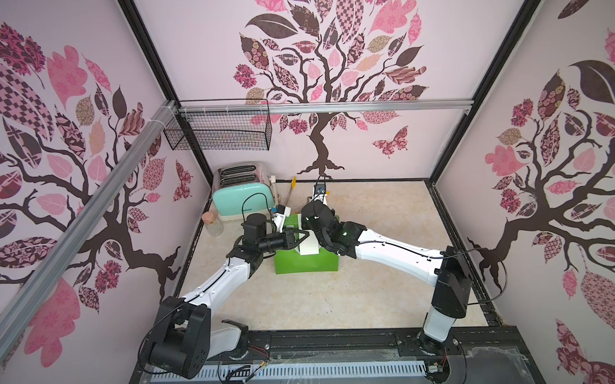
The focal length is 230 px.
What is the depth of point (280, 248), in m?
0.731
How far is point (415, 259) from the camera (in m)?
0.484
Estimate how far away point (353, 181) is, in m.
1.252
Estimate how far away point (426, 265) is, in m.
0.477
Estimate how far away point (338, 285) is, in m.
0.883
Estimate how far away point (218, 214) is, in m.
1.055
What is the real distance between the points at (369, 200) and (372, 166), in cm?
20.2
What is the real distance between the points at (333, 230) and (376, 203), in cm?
60.4
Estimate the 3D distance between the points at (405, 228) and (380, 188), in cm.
25.8
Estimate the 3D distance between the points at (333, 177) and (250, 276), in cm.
77.2
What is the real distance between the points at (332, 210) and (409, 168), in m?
0.729
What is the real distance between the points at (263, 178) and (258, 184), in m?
0.044
